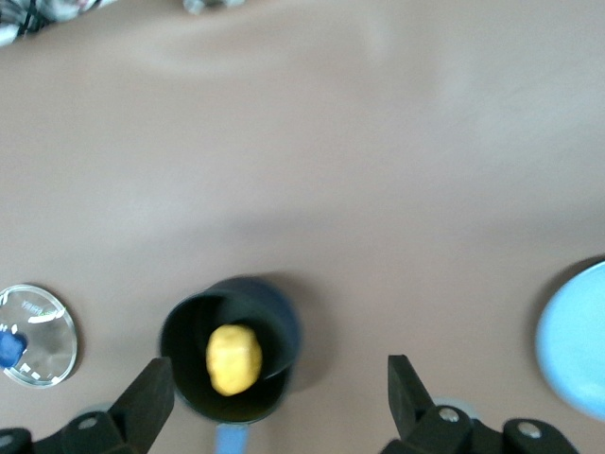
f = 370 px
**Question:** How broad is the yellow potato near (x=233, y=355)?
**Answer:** 6.9 centimeters

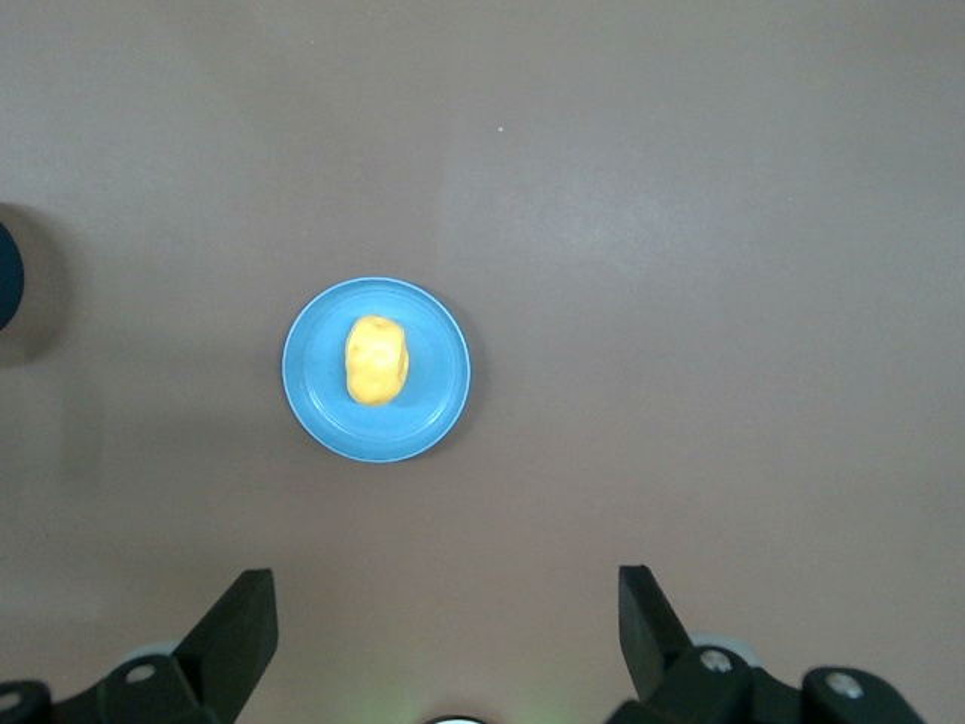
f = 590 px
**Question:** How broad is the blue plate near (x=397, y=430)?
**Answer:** 19.8 centimeters

